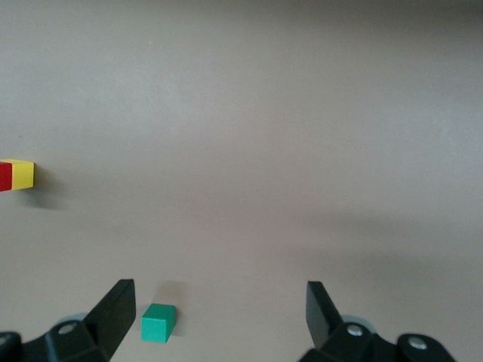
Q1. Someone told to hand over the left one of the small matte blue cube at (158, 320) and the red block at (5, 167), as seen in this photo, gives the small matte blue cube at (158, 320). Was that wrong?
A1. yes

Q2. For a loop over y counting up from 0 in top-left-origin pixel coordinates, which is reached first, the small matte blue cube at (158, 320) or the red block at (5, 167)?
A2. the red block

